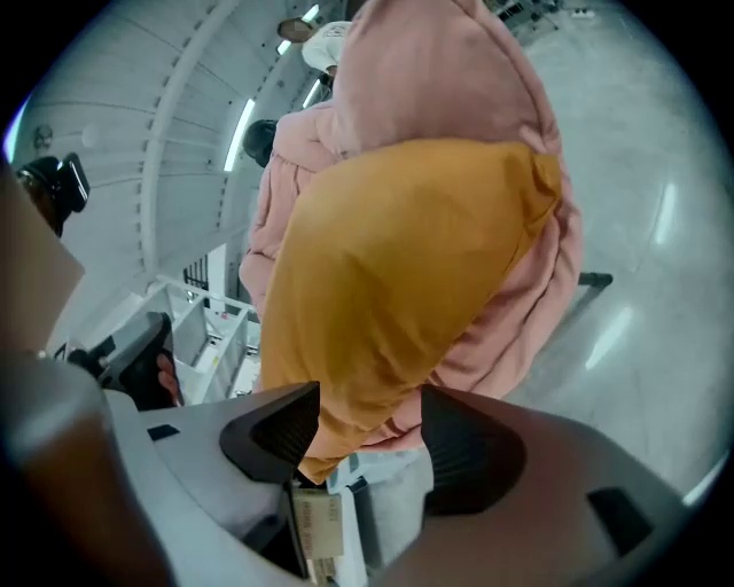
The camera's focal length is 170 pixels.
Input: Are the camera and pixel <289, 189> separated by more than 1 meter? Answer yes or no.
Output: No.
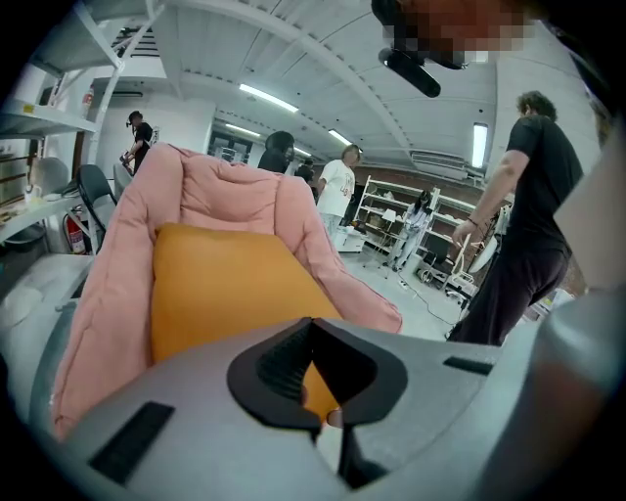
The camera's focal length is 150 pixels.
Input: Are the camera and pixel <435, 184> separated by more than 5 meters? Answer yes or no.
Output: No.
